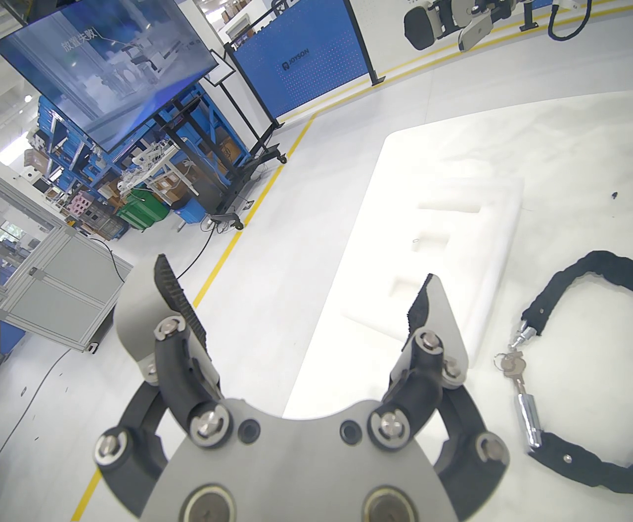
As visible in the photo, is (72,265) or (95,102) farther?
(72,265)

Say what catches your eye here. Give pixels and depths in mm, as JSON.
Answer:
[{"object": "silver key", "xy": [515, 367], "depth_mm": 255}]

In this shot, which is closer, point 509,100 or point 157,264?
point 157,264

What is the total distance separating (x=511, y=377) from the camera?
254mm

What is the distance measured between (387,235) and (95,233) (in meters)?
6.101

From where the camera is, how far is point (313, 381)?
1.170ft

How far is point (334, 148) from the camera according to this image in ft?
7.176

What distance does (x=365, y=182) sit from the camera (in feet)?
5.354

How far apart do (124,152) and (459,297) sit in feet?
14.093

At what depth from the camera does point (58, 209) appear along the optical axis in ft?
13.519

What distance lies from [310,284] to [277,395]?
22.55 inches

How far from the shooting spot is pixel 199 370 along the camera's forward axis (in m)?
0.080

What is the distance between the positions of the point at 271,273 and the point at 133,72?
180.8 centimetres

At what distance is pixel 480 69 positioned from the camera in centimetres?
175.9

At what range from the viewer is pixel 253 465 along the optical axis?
0.172 feet

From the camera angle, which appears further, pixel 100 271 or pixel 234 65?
pixel 234 65

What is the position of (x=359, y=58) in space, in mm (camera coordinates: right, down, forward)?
(628, -2319, 2531)

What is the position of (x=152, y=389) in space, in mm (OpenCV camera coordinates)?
(-52, 43, 79)
